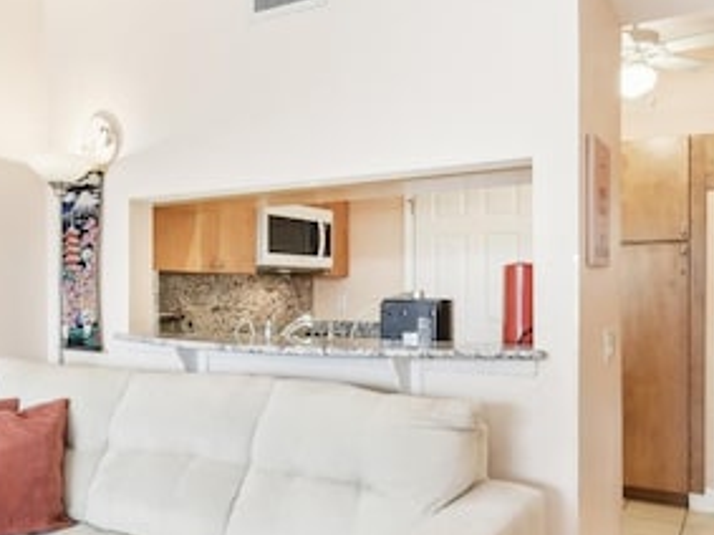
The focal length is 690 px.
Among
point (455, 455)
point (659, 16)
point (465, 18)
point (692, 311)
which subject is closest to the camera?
point (455, 455)

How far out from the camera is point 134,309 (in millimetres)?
3155

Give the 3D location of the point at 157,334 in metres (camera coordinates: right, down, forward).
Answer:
(-0.92, 0.31, 3.19)

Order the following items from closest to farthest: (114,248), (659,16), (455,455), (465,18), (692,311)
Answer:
1. (455,455)
2. (465,18)
3. (659,16)
4. (114,248)
5. (692,311)

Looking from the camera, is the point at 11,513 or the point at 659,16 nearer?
the point at 11,513

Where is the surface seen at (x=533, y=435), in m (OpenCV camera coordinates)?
(0.55, 0.53, 2.15)

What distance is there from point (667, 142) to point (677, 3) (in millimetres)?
1544

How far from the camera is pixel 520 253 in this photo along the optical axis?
174 inches

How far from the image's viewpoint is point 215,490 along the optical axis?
2.15 meters

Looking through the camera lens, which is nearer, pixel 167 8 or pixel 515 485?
pixel 515 485

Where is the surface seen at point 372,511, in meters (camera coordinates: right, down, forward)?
(0.04, 0.68, 1.91)

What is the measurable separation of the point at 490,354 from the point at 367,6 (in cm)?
131

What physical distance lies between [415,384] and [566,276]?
628 millimetres

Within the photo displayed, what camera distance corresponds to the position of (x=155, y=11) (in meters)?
3.06

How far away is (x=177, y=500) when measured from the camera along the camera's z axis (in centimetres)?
216

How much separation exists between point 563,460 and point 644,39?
2262 mm

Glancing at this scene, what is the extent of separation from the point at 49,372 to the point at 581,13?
2274 mm

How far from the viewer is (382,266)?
490cm

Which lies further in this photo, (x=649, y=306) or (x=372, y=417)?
(x=649, y=306)

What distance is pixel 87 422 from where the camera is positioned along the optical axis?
2.47 metres

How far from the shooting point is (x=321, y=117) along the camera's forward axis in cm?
260

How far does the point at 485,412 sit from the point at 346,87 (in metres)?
1.25

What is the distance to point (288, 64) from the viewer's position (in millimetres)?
2680
